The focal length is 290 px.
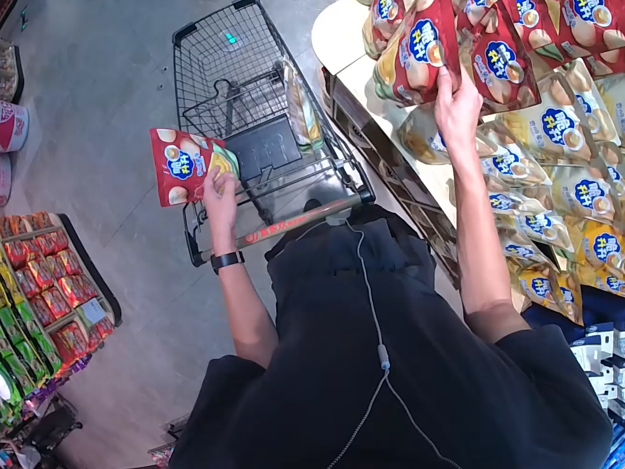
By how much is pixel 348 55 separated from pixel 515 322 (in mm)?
763

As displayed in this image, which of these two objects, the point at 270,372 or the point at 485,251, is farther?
the point at 485,251

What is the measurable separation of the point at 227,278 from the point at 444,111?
0.436 m

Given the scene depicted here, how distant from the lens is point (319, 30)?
2.246 feet

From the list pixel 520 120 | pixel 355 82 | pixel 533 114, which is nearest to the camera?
pixel 533 114

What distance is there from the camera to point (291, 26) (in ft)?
4.354

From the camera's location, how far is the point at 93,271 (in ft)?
5.866

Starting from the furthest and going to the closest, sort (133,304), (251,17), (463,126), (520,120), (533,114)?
1. (133,304)
2. (251,17)
3. (520,120)
4. (533,114)
5. (463,126)

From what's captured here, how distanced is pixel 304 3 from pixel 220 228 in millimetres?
1627

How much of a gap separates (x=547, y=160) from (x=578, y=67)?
24.8 centimetres

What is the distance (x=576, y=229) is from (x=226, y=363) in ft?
2.818

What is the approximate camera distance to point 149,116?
4.943 ft

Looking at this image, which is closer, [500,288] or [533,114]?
[500,288]

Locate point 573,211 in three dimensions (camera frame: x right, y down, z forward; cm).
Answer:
(64.3, -3.9, 49.6)

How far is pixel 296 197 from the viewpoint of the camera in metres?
1.501

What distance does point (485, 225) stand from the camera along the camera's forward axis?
1.190 ft

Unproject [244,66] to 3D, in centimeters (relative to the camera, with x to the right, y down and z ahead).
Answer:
(-28.5, -66.6, 99.9)

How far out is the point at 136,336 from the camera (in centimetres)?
186.9

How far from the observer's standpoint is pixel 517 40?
31.6 cm

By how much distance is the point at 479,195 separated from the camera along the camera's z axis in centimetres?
35.5

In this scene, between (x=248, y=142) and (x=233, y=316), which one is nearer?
(x=233, y=316)

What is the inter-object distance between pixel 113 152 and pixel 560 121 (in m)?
2.274

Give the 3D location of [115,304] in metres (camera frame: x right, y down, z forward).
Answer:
(-1.507, 0.565, 1.790)
